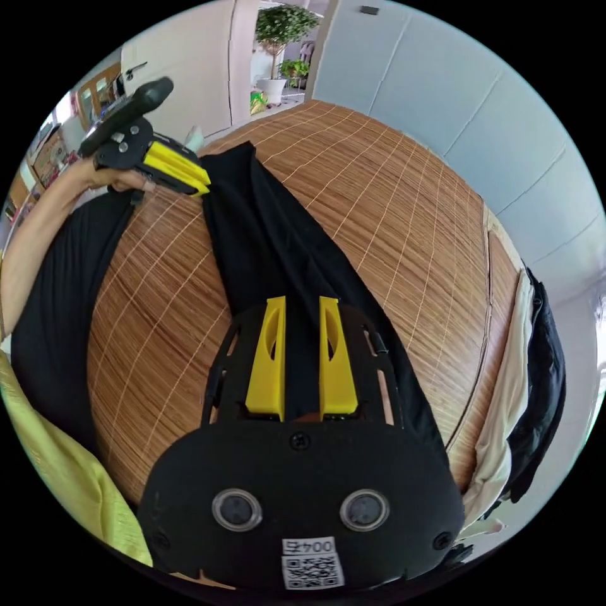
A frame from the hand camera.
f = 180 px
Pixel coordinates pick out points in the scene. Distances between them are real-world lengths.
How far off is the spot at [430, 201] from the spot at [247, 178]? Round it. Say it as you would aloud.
forty-nine centimetres

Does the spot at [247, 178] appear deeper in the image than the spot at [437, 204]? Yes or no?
no

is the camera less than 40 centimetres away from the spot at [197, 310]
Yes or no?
yes

